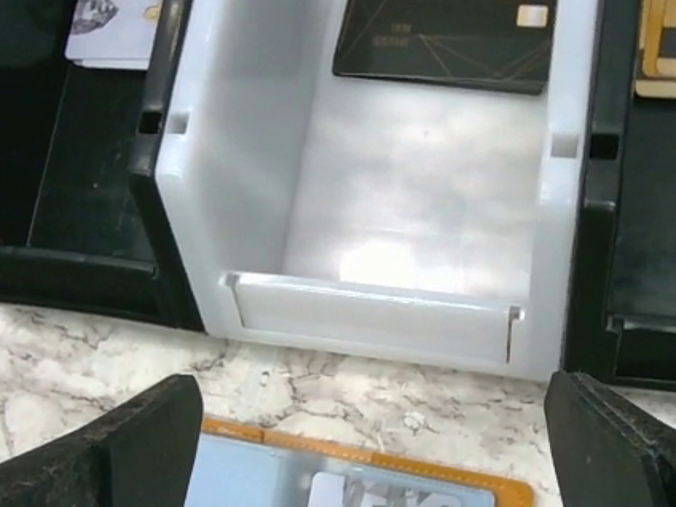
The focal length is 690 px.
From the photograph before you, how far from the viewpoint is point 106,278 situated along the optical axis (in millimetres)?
251

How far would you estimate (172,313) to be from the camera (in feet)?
0.803

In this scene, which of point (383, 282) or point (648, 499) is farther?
point (383, 282)

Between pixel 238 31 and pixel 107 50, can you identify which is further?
pixel 107 50

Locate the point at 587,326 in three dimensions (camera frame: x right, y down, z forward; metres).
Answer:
(0.071, 0.020, 0.188)

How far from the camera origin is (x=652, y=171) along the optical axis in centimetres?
23.9

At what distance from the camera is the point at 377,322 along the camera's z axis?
22.0 centimetres

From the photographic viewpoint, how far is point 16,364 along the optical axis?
30.5 cm

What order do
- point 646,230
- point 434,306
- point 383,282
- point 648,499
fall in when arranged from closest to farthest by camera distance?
point 648,499
point 434,306
point 646,230
point 383,282

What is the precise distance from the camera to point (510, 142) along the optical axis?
25.9cm

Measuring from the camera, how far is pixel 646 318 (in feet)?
0.616

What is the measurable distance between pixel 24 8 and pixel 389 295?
206mm

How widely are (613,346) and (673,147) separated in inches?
3.59

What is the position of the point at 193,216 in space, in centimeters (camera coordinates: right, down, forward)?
(-4.3, -1.1, 21.5)

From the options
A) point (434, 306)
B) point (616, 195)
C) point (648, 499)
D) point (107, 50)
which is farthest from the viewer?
point (107, 50)

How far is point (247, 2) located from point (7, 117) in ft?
0.424

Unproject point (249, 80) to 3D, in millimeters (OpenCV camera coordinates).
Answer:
(-28, -56, 236)

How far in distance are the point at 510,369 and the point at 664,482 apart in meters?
0.127

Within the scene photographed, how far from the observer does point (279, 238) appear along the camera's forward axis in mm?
270

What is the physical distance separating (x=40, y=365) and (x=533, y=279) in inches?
8.49

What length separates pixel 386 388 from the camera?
0.252 meters

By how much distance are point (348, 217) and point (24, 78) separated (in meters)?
0.152

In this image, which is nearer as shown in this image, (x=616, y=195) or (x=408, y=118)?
(x=616, y=195)
